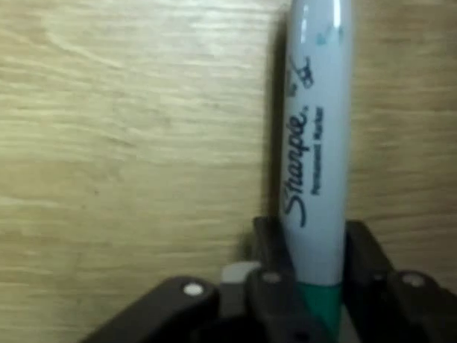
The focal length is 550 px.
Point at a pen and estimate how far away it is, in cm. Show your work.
Position in the image: (316, 148)
Edges: (281, 149), (348, 152)
Apparent size = √((348 − 281)² + (152 − 149)²) = 67 px
Actual size ≈ 1.8 cm
Depth = focal length × actual size ÷ apparent size = 550 × 1.8 ÷ 67 = 14.8 cm
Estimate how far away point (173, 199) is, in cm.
18.4
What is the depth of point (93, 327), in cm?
19.4
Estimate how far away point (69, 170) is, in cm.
17.9
